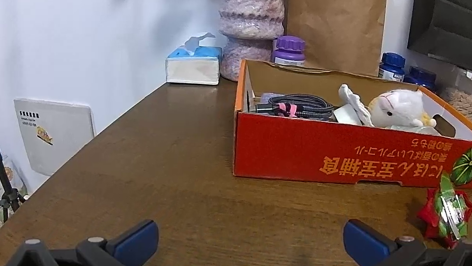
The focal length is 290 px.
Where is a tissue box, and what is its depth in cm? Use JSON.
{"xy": [185, 68], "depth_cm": 52.9}
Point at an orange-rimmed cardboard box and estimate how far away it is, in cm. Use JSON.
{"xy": [271, 148], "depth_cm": 27.4}
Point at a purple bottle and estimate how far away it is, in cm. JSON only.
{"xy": [288, 54], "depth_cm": 52.2}
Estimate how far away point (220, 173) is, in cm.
30.0
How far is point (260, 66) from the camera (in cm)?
45.7
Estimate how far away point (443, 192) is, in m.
0.228
